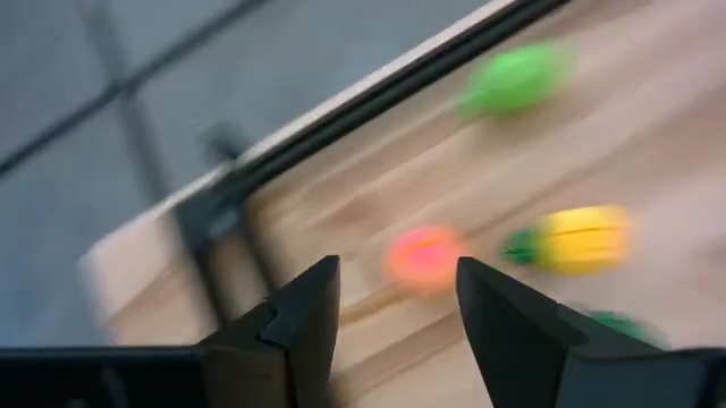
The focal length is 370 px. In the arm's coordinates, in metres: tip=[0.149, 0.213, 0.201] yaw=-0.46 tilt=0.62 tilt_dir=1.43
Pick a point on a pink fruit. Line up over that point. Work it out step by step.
Pink fruit: at (423, 257)
Where the gripper would land: (433, 285)
Offset right in the image ≈ -0.006 m
Offset up in the image ≈ 0.021 m
Image right, in the arm's axes = (cos(yaw), sin(yaw)) = (cos(-0.46), sin(-0.46)) = (0.896, -0.444)
Image up, in the arm's axes = (-sin(yaw), cos(yaw)) = (0.444, 0.896)
Move = offset right · image right + offset up · image up = -0.006 · (0.896, -0.444) + 0.021 · (0.444, 0.896) = (0.004, 0.021) m
Goal = tip + move = (0.149, 0.213) + (0.004, 0.021) = (0.153, 0.234) m
Distance to move = √(0.004² + 0.021²) = 0.021 m
Lined up already (within 0.02 m)? 0.021 ≥ 0.02, so no
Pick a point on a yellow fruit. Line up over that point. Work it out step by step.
Yellow fruit: at (581, 237)
Where the gripper would land: (433, 285)
Offset right in the image ≈ 0.103 m
Offset up in the image ≈ 0.030 m
Image right, in the arm's axes = (cos(yaw), sin(yaw)) = (cos(-0.46), sin(-0.46)) = (0.896, -0.444)
Image up, in the arm's axes = (-sin(yaw), cos(yaw)) = (0.444, 0.896)
Move = offset right · image right + offset up · image up = 0.103 · (0.896, -0.444) + 0.030 · (0.444, 0.896) = (0.106, -0.019) m
Goal = tip + move = (0.149, 0.213) + (0.106, -0.019) = (0.255, 0.194) m
Distance to move = √(0.106² + (-0.019)²) = 0.108 m
Lined up already (within 0.02 m)? 0.108 ≥ 0.02, so no
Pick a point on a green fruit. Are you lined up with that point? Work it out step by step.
Green fruit: at (516, 78)
Where the gripper would land: (433, 285)
Offset right in the image ≈ 0.071 m
Offset up in the image ≈ 0.150 m
Image right, in the arm's axes = (cos(yaw), sin(yaw)) = (cos(-0.46), sin(-0.46)) = (0.896, -0.444)
Image up, in the arm's axes = (-sin(yaw), cos(yaw)) = (0.444, 0.896)
Move = offset right · image right + offset up · image up = 0.071 · (0.896, -0.444) + 0.150 · (0.444, 0.896) = (0.130, 0.103) m
Goal = tip + move = (0.149, 0.213) + (0.130, 0.103) = (0.279, 0.316) m
Distance to move = √(0.130² + 0.103²) = 0.166 m
Lined up (within 0.02 m)? 0.166 ≥ 0.02, so no
